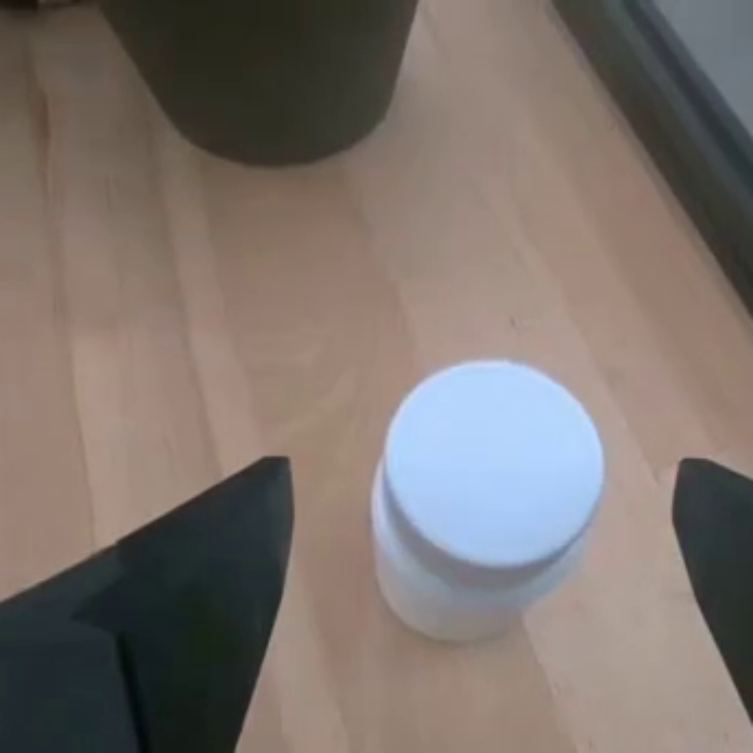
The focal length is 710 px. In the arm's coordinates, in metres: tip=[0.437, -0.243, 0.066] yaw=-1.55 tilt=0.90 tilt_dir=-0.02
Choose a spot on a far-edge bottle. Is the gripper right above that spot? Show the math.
Far-edge bottle: pixel (487, 500)
Spot straight below the gripper: (481, 517)
Error right in the picture ≈ 0.001 m
Error up in the picture ≈ 0.002 m
Picture right, in the arm's axes = (cos(yaw), sin(yaw)) = (cos(-1.55), sin(-1.55)) = (0.021, -1.000)
Picture up, in the arm's axes = (-sin(yaw), cos(yaw)) = (1.000, 0.021)
Move = error right · picture right + error up · picture up = 0.001 · (0.021, -1.000) + 0.002 · (1.000, 0.021) = (0.002, -0.001) m
Goal = tip + move = (0.437, -0.243) + (0.002, -0.001) = (0.439, -0.244) m
Length of the move = √(0.002² + (-0.001)²) = 0.002 m
Lined up (within 0.02 m)? 0.002 < 0.02, so yes
